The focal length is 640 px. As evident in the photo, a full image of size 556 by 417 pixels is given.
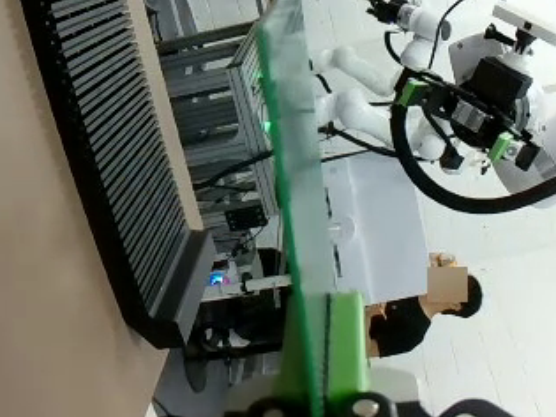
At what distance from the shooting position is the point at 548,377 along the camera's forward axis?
154.57 inches

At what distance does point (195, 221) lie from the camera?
0.802 meters

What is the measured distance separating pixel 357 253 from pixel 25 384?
235.3cm

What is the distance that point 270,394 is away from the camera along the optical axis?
0.372ft

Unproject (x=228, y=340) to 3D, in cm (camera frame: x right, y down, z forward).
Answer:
(-25.6, 69.1, 330.0)

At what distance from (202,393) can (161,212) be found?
10.127ft

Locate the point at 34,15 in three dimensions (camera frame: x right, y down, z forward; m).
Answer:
(-0.186, -0.145, 0.446)

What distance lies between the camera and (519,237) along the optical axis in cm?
499.0

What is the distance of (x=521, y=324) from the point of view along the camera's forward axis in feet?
14.414

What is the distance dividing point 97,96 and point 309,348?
17.72 inches

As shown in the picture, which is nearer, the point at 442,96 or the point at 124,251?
the point at 124,251

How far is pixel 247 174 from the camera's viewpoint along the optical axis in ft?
8.395

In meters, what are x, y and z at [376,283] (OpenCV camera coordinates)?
(0.410, 0.314, 2.629)

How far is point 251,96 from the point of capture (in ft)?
7.628

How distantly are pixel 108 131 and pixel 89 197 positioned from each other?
64mm

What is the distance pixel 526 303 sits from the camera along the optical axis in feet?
14.961

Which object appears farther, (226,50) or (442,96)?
(226,50)

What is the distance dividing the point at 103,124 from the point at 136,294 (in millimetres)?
150

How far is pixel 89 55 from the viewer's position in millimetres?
515

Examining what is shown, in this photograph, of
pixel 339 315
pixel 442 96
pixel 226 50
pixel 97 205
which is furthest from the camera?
pixel 226 50

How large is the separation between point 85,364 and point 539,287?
4735 millimetres

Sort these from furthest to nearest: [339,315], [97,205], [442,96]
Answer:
[442,96], [97,205], [339,315]
